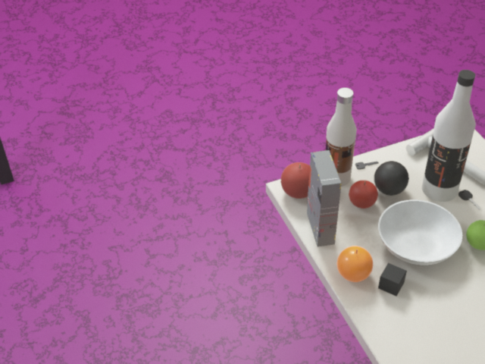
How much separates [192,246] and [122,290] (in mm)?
257

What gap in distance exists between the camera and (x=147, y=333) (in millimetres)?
2071

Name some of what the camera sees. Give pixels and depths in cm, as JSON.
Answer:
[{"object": "bottle", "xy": [342, 136], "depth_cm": 151.1}, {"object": "bowl", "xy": [420, 232], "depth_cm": 150.8}]

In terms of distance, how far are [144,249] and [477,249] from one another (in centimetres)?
112.1

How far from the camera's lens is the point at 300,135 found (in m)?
2.65

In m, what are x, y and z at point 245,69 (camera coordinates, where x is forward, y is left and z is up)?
(2.932, -0.010, 0.440)

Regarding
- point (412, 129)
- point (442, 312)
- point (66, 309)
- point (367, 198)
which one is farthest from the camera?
point (412, 129)

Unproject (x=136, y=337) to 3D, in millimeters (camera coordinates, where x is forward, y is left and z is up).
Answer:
(2062, 293, -428)

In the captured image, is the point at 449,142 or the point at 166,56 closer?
the point at 449,142

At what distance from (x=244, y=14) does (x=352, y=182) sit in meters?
1.77

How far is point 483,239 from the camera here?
1.44 metres

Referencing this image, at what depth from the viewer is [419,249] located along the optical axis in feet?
4.84

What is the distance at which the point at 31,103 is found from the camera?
2.80 m

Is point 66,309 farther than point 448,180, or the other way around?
point 66,309

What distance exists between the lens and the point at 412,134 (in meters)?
2.64

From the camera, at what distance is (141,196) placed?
244.7cm

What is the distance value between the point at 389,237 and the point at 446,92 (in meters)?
1.47

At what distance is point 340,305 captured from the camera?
1.40m
